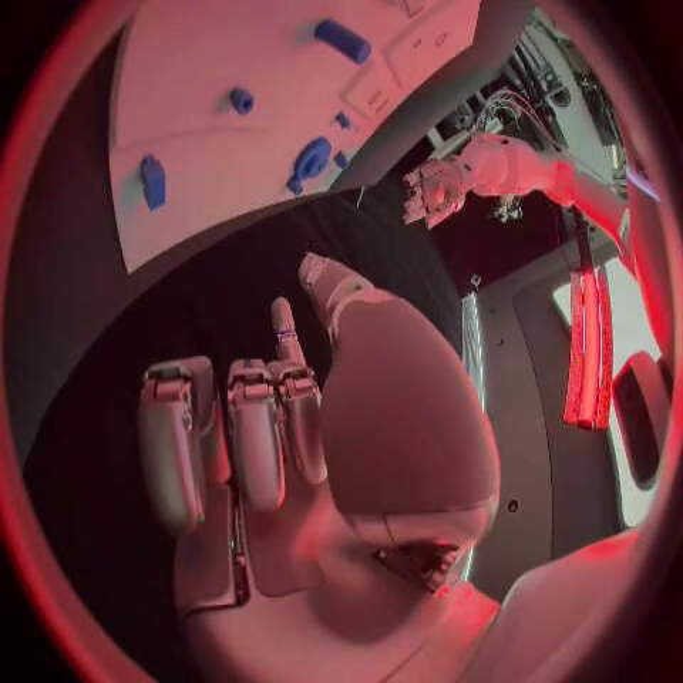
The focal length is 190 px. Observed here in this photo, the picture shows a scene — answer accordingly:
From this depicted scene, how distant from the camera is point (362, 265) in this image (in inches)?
37.11

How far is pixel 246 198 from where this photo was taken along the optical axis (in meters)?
0.210

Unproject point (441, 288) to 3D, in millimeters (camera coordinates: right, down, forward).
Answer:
(1226, -486, 1997)

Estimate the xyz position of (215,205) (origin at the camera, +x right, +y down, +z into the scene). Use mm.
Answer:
(-135, -122, 171)

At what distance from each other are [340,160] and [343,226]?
0.660 m

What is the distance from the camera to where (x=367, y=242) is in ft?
3.421

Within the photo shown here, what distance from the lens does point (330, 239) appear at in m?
0.802

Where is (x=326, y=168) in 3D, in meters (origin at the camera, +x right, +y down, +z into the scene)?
(-0.017, -0.250, 0.296)

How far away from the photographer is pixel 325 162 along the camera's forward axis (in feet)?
0.779

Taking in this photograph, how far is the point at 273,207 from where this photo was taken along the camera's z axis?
0.938 ft

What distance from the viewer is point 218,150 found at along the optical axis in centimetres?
11.6

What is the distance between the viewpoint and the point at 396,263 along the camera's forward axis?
4.090ft

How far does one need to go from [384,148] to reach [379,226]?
2.840ft

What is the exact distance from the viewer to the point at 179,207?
0.128 m

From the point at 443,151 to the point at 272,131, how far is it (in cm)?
157.3

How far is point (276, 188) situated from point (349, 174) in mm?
246

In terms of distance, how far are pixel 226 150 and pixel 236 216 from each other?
0.110 meters

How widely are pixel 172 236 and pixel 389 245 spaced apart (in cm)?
130.6
